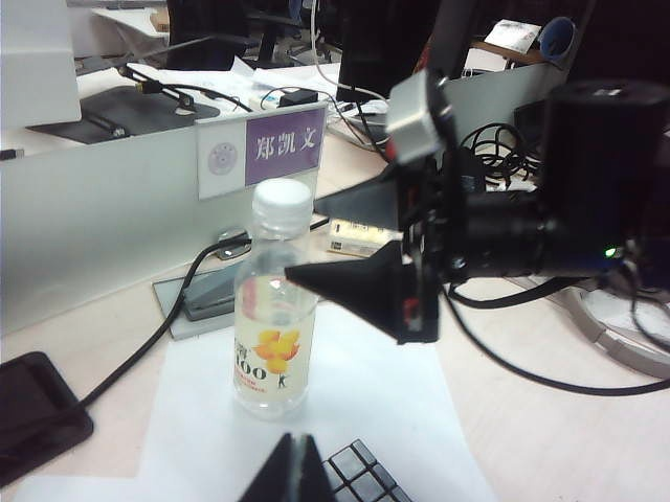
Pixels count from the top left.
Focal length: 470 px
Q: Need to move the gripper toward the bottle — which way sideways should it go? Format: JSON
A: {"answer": "left"}
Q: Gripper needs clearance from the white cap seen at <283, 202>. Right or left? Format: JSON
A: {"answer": "right"}
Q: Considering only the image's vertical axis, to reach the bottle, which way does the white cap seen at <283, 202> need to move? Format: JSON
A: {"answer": "down"}
